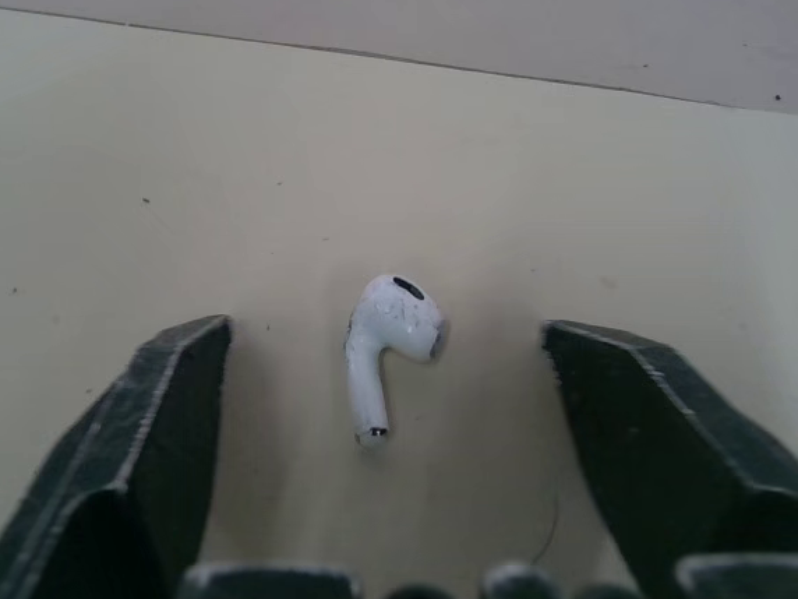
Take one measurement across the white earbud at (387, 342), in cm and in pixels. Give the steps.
Real size ≈ 2.4 cm
Endpoints: (350, 402), (421, 289)
Size in the image = sqrt((421 - 350)^2 + (402 - 289)^2) = 133 px
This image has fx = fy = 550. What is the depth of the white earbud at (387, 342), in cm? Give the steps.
Depth = focal length * real size / size in the image = 550 * 2.4 / 133 = 9.9 cm
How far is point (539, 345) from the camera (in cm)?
10.3
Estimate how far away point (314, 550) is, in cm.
8.8
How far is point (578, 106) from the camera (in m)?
0.129
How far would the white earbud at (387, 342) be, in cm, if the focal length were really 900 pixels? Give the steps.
Depth = focal length * real size / size in the image = 900 * 2.4 / 133 = 16.2 cm
